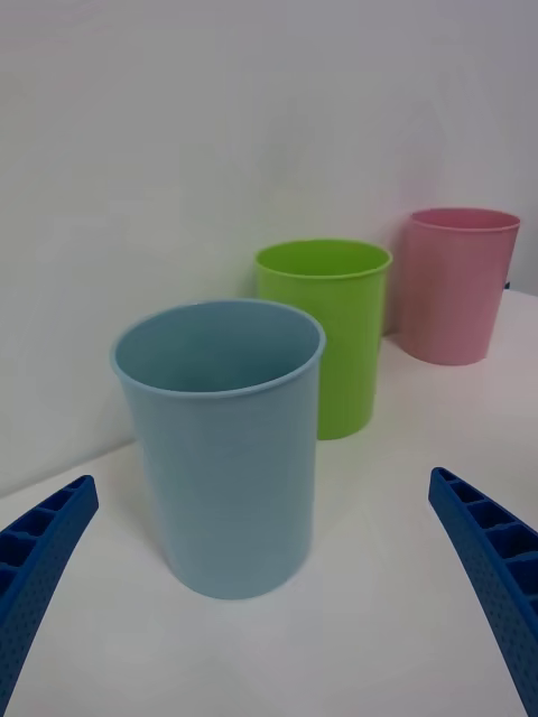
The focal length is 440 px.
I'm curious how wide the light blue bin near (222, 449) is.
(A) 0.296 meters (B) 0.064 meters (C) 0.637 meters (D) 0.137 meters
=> (D)
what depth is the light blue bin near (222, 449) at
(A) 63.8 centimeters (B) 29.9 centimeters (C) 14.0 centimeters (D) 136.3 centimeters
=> (B)
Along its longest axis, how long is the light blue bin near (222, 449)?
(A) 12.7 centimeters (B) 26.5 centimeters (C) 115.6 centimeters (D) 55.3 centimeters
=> (B)
